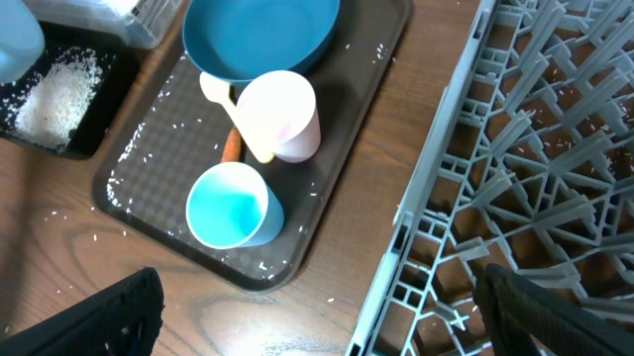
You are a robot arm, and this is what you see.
<question>On which side of the light blue cup located at (234, 213), right or left as the camera sees it, should a brace go so it doesn't tip when the gripper pushes it sideways?</question>
<answer>left</answer>
<question>With x increasing rightward, is the step dx from the black tray located at (151, 181) to the image centre positive?</question>
<answer>yes</answer>
<question>Suppose another picture is butted against this photo's right edge. Is the black tray located at (151, 181) nearer that shared border than the opposite edge?</question>
<answer>no</answer>
